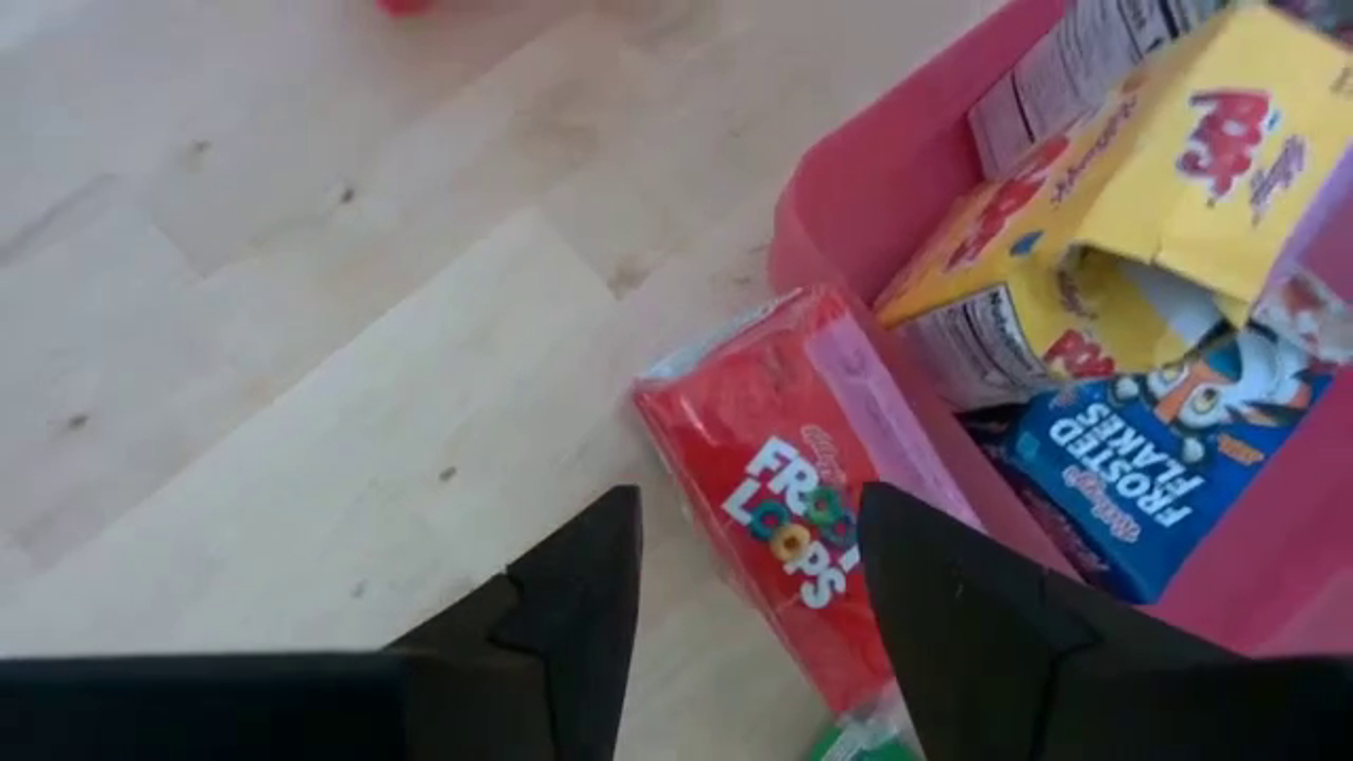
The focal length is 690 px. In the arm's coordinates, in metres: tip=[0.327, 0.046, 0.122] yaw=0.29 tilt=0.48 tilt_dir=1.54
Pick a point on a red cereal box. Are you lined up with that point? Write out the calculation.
Red cereal box: at (772, 404)
Spot straight below the gripper: (714, 498)
Error right in the image ≈ 0.012 m
Error up in the image ≈ 0.018 m
Image right, in the arm's axes = (cos(yaw), sin(yaw)) = (cos(0.29), sin(0.29)) = (0.958, 0.286)
Image up, in the arm's axes = (-sin(yaw), cos(yaw)) = (-0.286, 0.958)
Move = error right · image right + error up · image up = 0.012 · (0.958, 0.286) + 0.018 · (-0.286, 0.958) = (0.006, 0.021) m
Goal = tip + move = (0.327, 0.046) + (0.006, 0.021) = (0.333, 0.067) m
Length of the move = √(0.006² + 0.021²) = 0.022 m
Lined up (within 0.02 m)? 0.022 ≥ 0.02, so no
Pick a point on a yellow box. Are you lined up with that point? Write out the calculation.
Yellow box: at (1102, 261)
Spot straight below the gripper: (714, 498)
Error right in the image ≈ 0.078 m
Error up in the image ≈ 0.047 m
Image right, in the arm's axes = (cos(yaw), sin(yaw)) = (cos(0.29), sin(0.29)) = (0.958, 0.286)
Image up, in the arm's axes = (-sin(yaw), cos(yaw)) = (-0.286, 0.958)
Move = error right · image right + error up · image up = 0.078 · (0.958, 0.286) + 0.047 · (-0.286, 0.958) = (0.061, 0.067) m
Goal = tip + move = (0.327, 0.046) + (0.061, 0.067) = (0.388, 0.113) m
Length of the move = √(0.061² + 0.067²) = 0.091 m
Lined up (within 0.02 m)? 0.091 ≥ 0.02, so no
